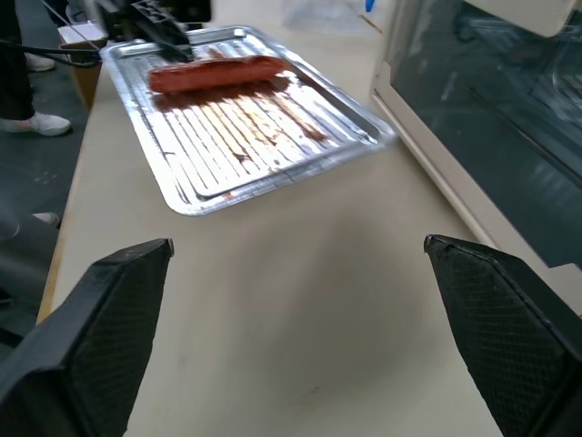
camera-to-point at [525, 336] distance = 6.3 cm
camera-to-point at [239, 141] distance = 27.1 cm
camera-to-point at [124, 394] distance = 6.8 cm
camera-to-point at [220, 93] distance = 31.5 cm
